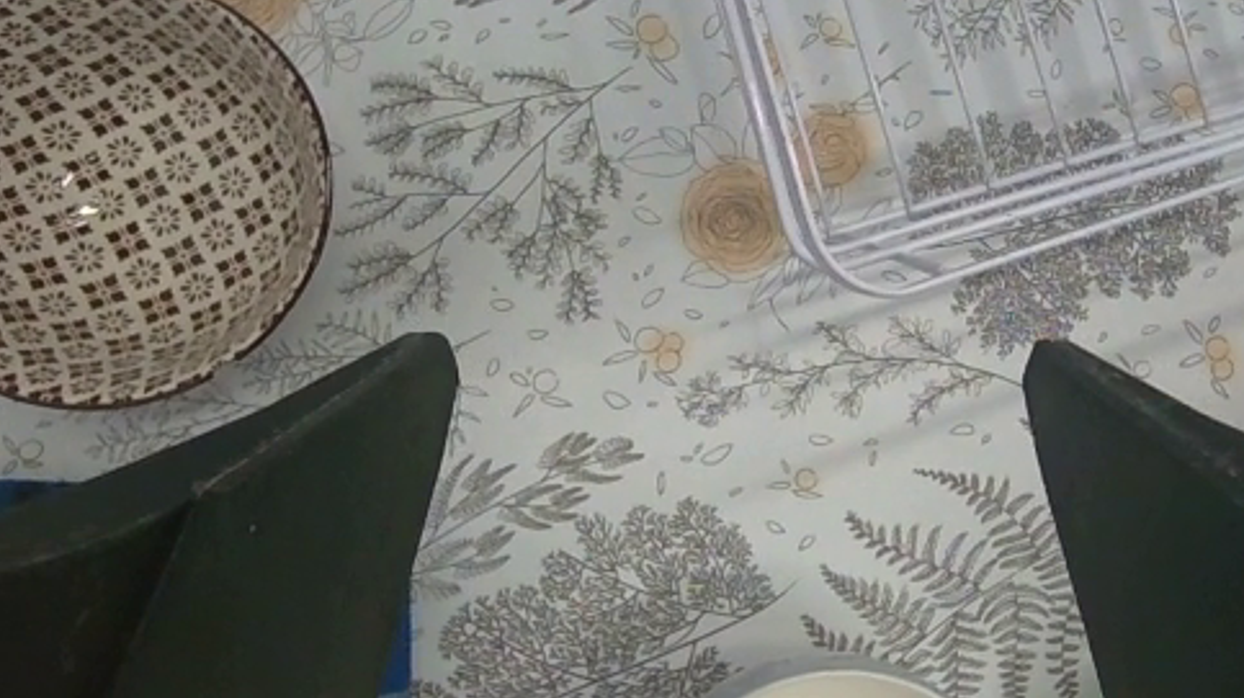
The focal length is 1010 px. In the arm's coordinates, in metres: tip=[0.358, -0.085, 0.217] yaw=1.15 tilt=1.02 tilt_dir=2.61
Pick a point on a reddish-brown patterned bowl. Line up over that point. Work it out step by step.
Reddish-brown patterned bowl: at (112, 217)
Going straight down, the gripper lands at: (641, 366)
Gap right in the image: about -0.166 m
Gap up in the image: about 0.044 m
Image right, in the arm's axes = (cos(yaw), sin(yaw)) = (cos(1.15), sin(1.15)) = (0.408, 0.913)
Image up, in the arm's axes = (-sin(yaw), cos(yaw)) = (-0.913, 0.408)
Move = gap right * image right + gap up * image up = -0.166 * (0.408, 0.913) + 0.044 * (-0.913, 0.408) = (-0.108, -0.134) m
Goal = tip + move = (0.358, -0.085) + (-0.108, -0.134) = (0.250, -0.219) m
Distance to move = sqrt((-0.108)^2 + (-0.134)^2) = 0.172 m
Lined up before the move (within 0.02 m)? 0.172 >= 0.02, so no
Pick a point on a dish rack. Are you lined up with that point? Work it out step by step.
Dish rack: at (1155, 50)
Going straight down, the gripper lands at: (641, 366)
Gap right in the image: about 0.191 m
Gap up in the image: about 0.122 m
Image right, in the arm's axes = (cos(yaw), sin(yaw)) = (cos(1.15), sin(1.15)) = (0.408, 0.913)
Image up, in the arm's axes = (-sin(yaw), cos(yaw)) = (-0.913, 0.408)
Move = gap right * image right + gap up * image up = 0.191 * (0.408, 0.913) + 0.122 * (-0.913, 0.408) = (-0.033, 0.224) m
Goal = tip + move = (0.358, -0.085) + (-0.033, 0.224) = (0.325, 0.139) m
Distance to move = sqrt((-0.033)^2 + 0.224^2) = 0.226 m
Lined up (within 0.02 m)? 0.226 >= 0.02, so no
